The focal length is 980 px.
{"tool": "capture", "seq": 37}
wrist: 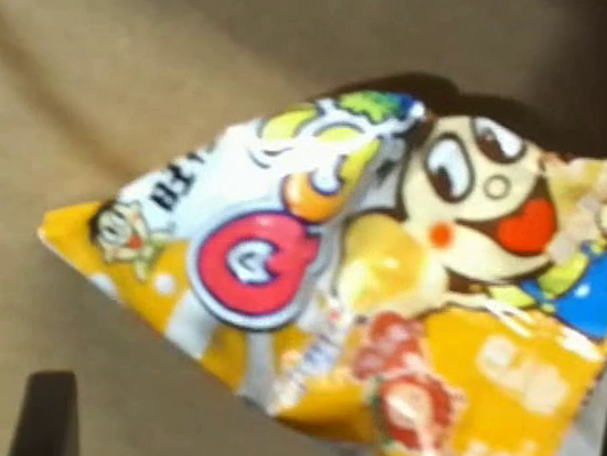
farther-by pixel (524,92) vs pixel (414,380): 5.3cm.
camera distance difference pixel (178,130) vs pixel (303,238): 3.6cm.
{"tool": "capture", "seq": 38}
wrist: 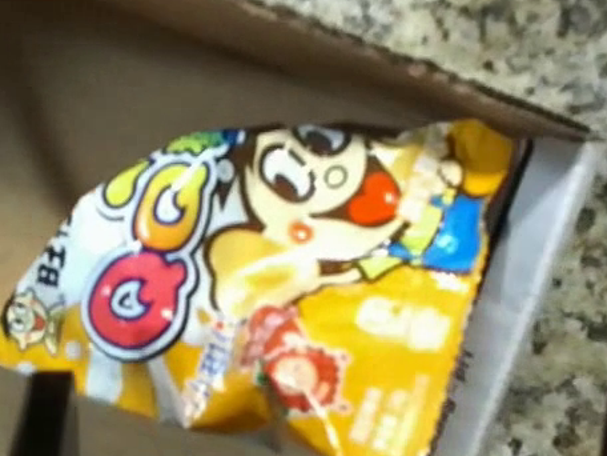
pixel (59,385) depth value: 14.4cm.
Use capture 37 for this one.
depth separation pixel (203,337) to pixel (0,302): 3.9cm.
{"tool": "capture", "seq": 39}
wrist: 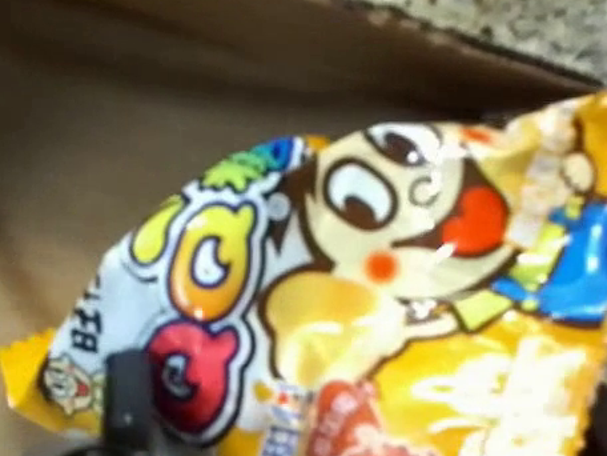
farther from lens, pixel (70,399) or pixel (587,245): Pixel (70,399).
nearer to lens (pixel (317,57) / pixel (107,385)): Pixel (107,385).
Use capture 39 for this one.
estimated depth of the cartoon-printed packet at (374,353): 13.4cm.
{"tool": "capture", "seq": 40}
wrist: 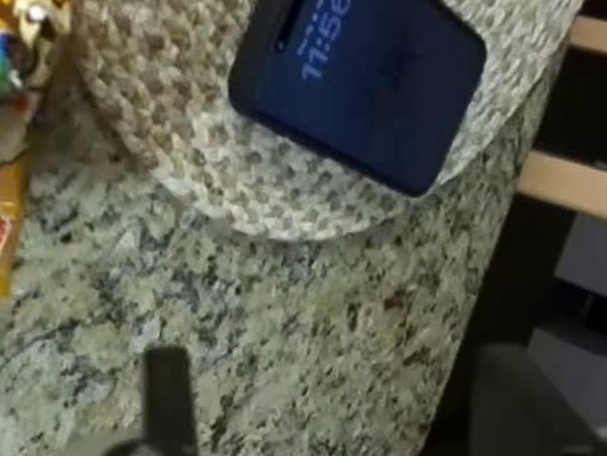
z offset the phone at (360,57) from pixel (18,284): 7.3cm.
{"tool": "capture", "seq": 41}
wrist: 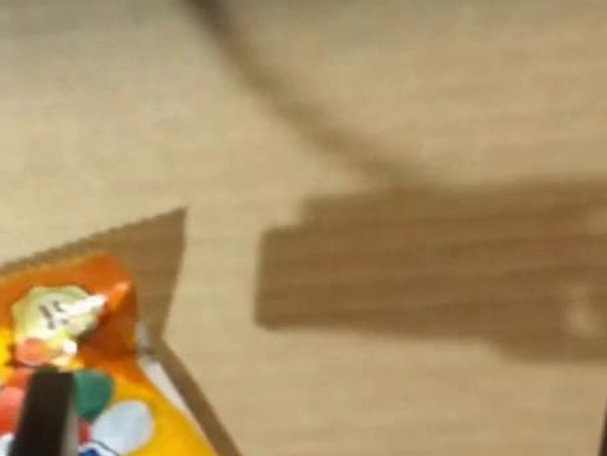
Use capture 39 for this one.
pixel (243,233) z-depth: 14.3cm.
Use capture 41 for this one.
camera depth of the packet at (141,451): 19.6cm.
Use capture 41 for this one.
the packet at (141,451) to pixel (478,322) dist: 7.6cm.
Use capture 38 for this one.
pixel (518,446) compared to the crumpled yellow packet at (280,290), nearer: The crumpled yellow packet at (280,290).
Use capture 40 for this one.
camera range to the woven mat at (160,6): 30.2cm.
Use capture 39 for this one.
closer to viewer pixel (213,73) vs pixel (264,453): Pixel (264,453).
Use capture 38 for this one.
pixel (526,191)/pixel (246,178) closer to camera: Pixel (246,178).
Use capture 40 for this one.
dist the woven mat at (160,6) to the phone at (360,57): 9.3cm.
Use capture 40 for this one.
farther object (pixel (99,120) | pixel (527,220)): Pixel (527,220).
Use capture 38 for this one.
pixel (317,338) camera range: 17.5cm.
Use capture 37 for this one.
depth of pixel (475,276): 17.4cm.
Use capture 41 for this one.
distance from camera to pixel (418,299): 21.2cm.
